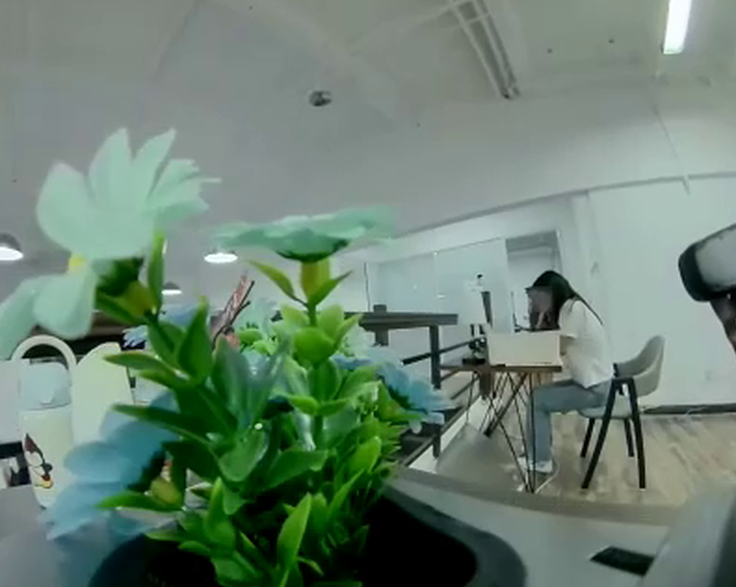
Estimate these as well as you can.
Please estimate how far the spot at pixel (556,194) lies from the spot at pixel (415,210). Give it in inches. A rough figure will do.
Approximately 61 inches.

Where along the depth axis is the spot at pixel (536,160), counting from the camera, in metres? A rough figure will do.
It's 2.74 metres away.

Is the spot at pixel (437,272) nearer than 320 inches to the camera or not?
Yes.

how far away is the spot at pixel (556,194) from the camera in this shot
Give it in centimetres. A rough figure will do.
265 centimetres.

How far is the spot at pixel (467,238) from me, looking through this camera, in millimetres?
4715 millimetres, roughly.

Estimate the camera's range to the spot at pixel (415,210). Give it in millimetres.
3496 millimetres or so.

